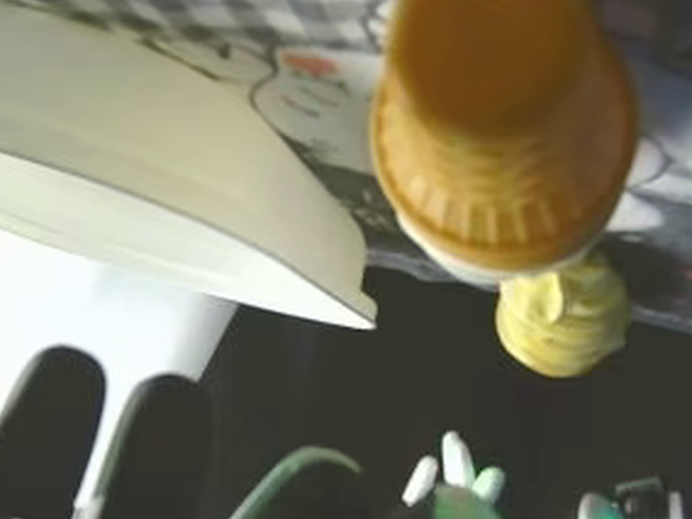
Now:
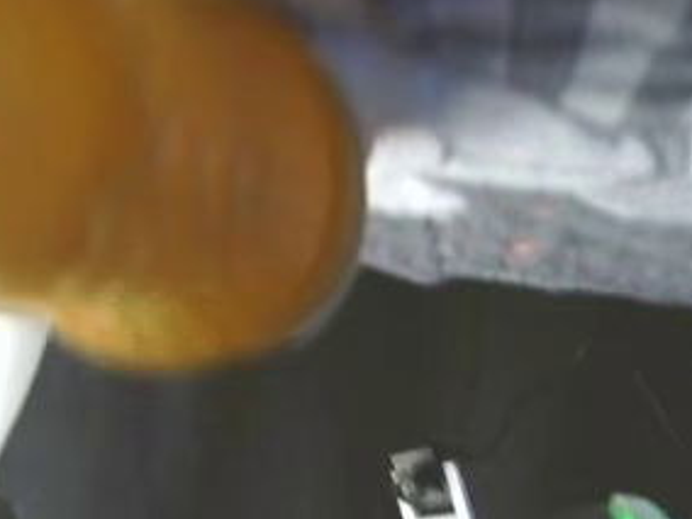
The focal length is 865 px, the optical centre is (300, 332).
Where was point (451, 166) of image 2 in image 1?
[661, 181]
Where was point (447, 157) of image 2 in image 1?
[661, 171]
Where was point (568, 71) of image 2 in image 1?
out of view
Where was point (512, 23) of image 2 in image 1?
out of view
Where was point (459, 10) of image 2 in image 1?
out of view
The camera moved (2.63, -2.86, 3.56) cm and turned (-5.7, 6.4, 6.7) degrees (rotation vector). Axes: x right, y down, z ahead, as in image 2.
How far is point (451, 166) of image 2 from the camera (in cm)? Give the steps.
Match in image 1: (661, 181)
Lens distortion: too large to triangulate
Depth by eye ≈ 14.7 cm
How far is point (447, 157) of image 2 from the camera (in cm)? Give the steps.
Match in image 1: (661, 171)
Lens distortion: too large to triangulate
Depth by eye ≈ 14.0 cm
